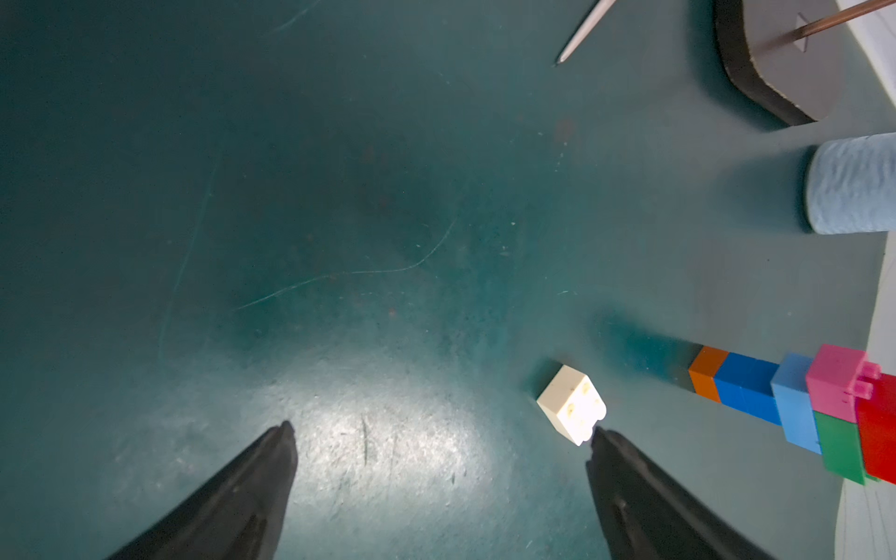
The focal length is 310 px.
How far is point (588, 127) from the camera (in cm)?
20.8
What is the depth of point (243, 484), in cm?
7.3
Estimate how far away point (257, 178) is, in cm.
13.1
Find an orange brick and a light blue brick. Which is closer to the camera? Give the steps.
Orange brick: at (707, 362), depth ≈ 27.7 cm
Light blue brick: at (788, 381), depth ≈ 21.9 cm
Depths: 21.9 < 27.7
Closer: light blue brick
